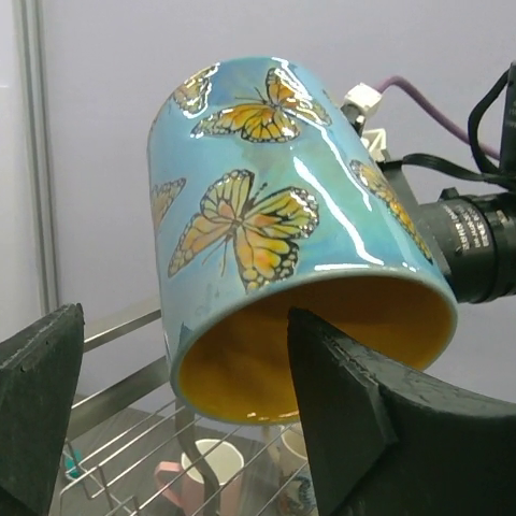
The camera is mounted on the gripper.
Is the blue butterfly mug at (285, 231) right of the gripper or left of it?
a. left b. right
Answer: b
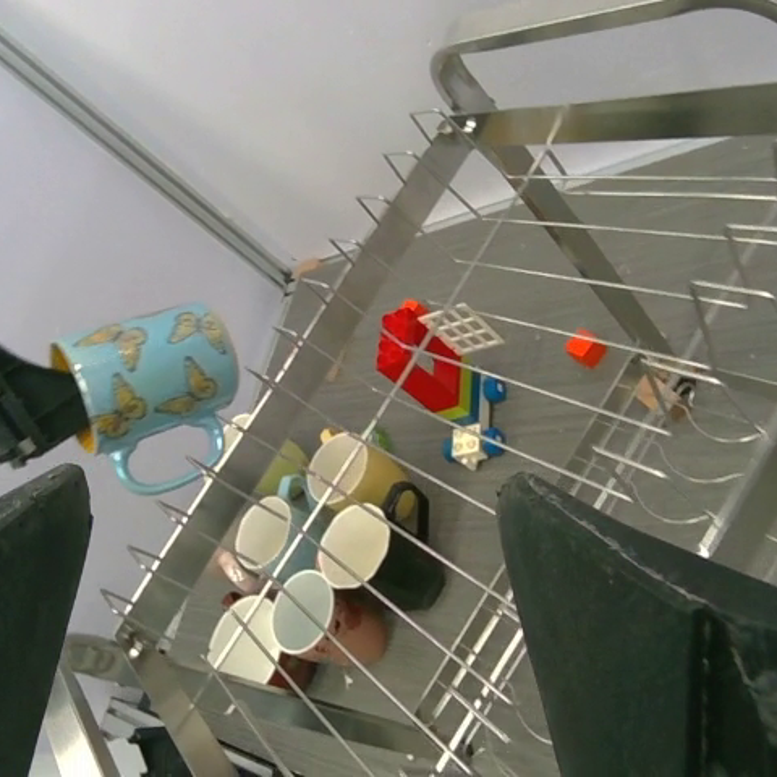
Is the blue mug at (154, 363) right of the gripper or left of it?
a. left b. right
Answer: a
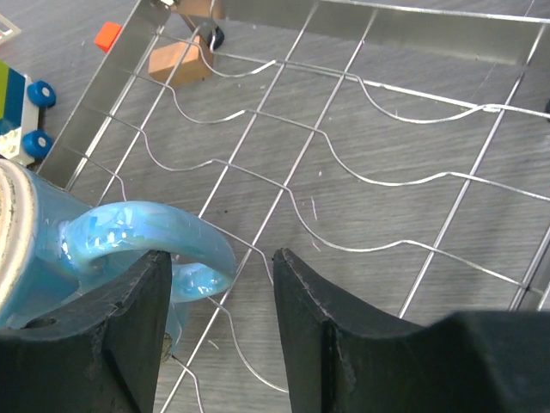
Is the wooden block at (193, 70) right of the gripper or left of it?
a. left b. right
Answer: a
